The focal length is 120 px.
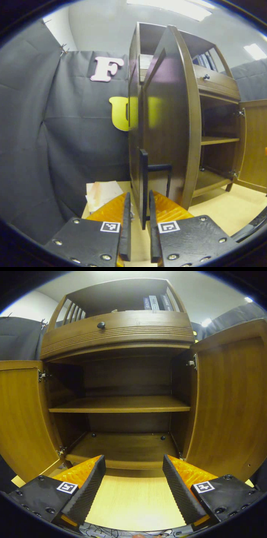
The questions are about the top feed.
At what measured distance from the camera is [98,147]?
0.568 feet

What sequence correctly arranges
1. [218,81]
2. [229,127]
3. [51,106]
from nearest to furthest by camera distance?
[218,81] → [229,127] → [51,106]

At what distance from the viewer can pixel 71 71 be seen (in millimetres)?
148

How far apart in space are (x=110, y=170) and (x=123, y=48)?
0.26 metres

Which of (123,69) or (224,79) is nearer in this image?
(224,79)

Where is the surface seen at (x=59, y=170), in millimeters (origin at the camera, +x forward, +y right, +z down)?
(156, -120, 68)

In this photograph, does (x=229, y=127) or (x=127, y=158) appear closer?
(x=229, y=127)

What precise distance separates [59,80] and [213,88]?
206 millimetres

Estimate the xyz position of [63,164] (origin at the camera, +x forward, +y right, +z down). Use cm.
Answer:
(15.8, -11.0, 5.5)

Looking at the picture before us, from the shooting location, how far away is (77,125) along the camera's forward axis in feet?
0.53

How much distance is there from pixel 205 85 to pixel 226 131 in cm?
7.8

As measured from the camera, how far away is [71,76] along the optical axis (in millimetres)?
149

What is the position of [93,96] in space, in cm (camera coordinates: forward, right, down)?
(16.4, -6.1, -6.3)

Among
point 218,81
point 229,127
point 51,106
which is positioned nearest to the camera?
point 218,81

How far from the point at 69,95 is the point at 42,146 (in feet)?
0.33

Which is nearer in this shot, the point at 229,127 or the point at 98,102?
the point at 229,127

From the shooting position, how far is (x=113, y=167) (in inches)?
7.14

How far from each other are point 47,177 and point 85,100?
0.16 metres

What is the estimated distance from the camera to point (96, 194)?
8.8 cm

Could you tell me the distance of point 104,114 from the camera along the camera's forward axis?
0.567 ft

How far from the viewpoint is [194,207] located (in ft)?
0.28

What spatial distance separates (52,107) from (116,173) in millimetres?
160

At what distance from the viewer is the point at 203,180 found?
0.11 meters
